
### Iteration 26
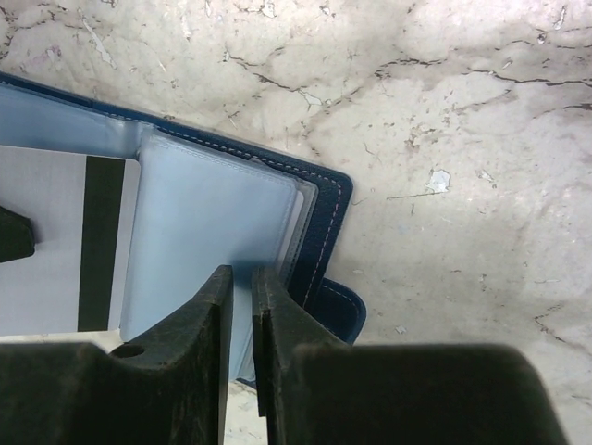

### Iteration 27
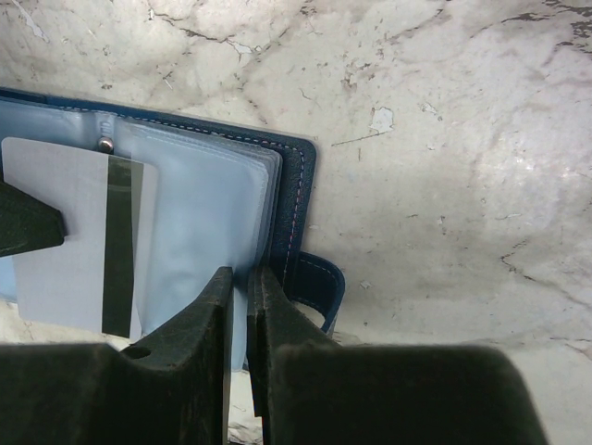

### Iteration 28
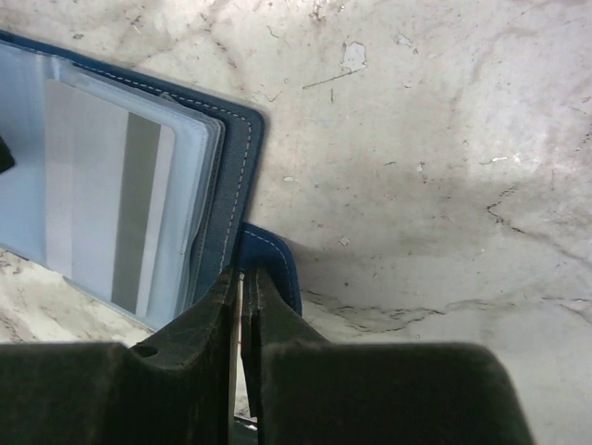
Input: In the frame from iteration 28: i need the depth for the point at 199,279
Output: about 15.8 cm
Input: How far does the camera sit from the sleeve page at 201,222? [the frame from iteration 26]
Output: about 14.5 cm
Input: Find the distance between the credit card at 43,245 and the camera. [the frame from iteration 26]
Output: about 14.0 cm
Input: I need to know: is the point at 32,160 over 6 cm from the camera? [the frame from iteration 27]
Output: yep
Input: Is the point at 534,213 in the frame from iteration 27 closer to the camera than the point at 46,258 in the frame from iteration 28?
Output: yep
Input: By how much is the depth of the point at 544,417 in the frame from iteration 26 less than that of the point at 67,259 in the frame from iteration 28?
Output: 13.8 cm
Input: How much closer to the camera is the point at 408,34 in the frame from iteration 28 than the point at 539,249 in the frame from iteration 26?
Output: 2.5 cm
